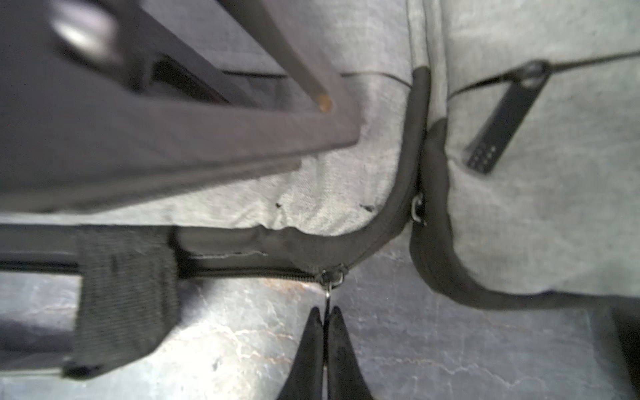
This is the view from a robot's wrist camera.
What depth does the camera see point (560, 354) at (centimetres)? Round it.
~11cm
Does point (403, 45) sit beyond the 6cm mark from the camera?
Yes
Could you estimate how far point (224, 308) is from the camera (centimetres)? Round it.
~11cm
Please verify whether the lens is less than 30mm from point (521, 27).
No
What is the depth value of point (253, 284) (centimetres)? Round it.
~11cm
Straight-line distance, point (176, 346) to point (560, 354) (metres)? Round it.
~0.18m
